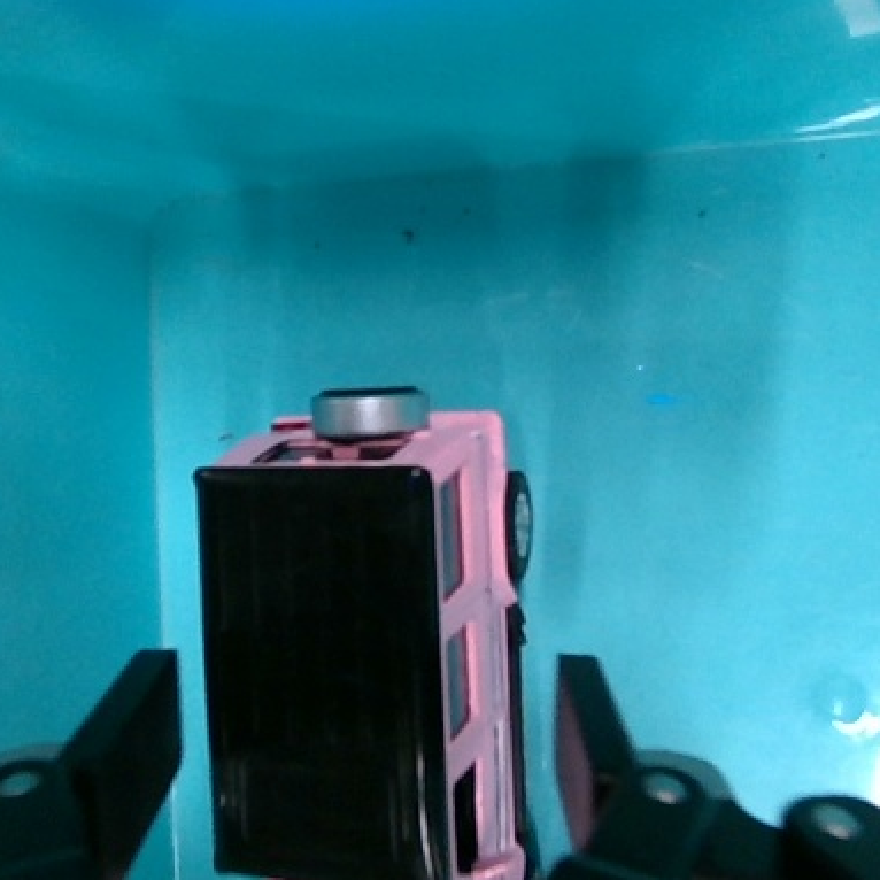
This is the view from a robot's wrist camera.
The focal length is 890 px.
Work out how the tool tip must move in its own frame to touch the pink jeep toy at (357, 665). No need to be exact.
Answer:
0.00 metres to the left, 0.02 metres up, 0.02 metres back
